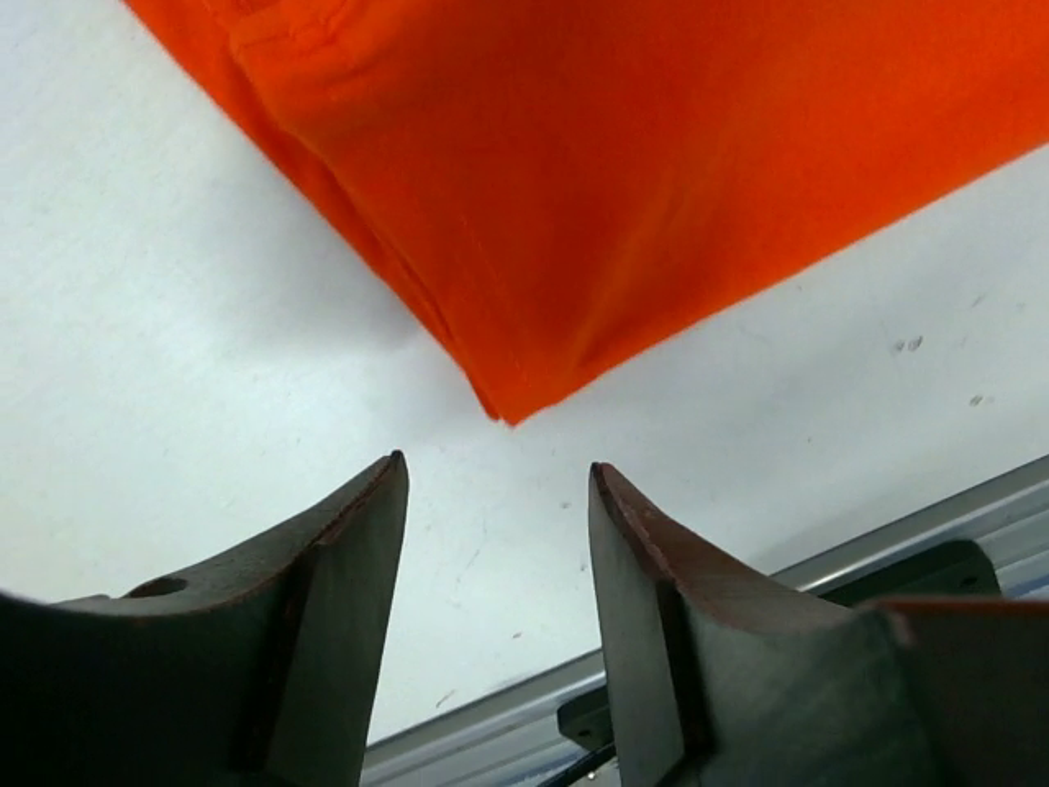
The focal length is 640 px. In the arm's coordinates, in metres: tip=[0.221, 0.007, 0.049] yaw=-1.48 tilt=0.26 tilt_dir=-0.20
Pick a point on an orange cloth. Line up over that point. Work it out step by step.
Orange cloth: pixel (569, 176)
Where the gripper would land: (491, 378)
Error right in the picture ≈ 0.019 m
Error up in the picture ≈ 0.055 m
Picture right, in the arm's axes = (cos(yaw), sin(yaw)) = (cos(-1.48), sin(-1.48)) = (0.091, -0.996)
Picture up, in the arm's axes = (-sin(yaw), cos(yaw)) = (0.996, 0.091)
Move = error right × picture right + error up × picture up = 0.019 × (0.091, -0.996) + 0.055 × (0.996, 0.091) = (0.057, -0.014) m
Goal = tip + move = (0.221, 0.007) + (0.057, -0.014) = (0.278, -0.007) m
Distance to move = √(0.057² + (-0.014)²) = 0.059 m
Lined up already (within 0.02 m)? 0.059 ≥ 0.02, so no
